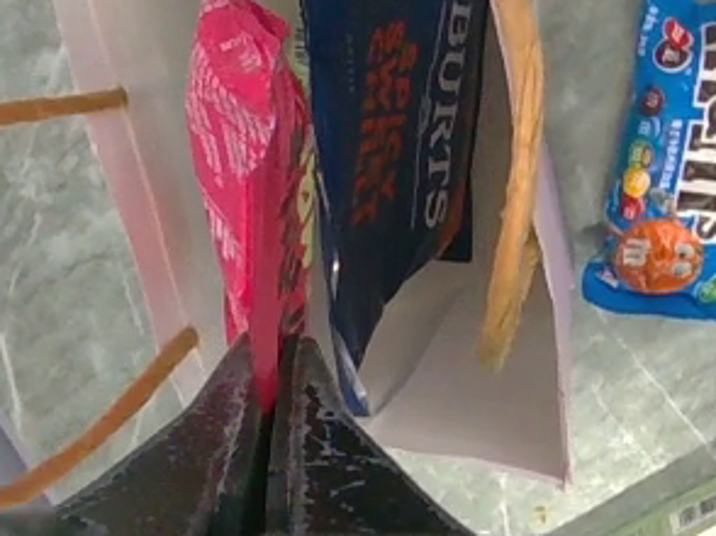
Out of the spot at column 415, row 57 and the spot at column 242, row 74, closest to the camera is the spot at column 242, row 74.
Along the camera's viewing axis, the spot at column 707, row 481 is 15.7 inches out.
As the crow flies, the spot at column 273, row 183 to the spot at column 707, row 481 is 12.8 inches.
